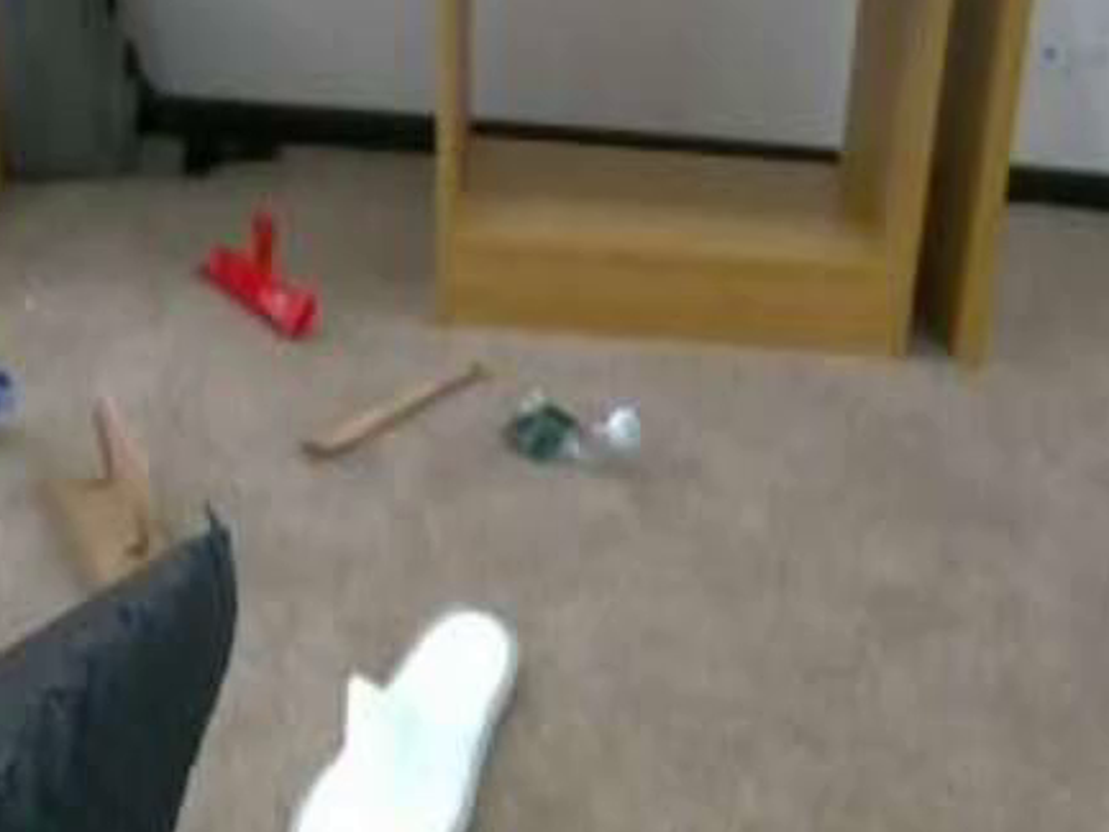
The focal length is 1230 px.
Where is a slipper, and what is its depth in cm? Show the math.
Location: (380, 820)
Edges: (346, 729), (476, 783)
Size in pixels = sqrt((476 - 346)^2 + (783 - 729)^2) = 141 px
Physical size ≈ 9.5 cm
Distance from the camera = focal length * physical size / size in pixels = 1230 * 9.5 / 141 = 82.9 cm
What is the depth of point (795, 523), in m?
1.211
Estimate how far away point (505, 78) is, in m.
2.023
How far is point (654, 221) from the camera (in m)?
1.587
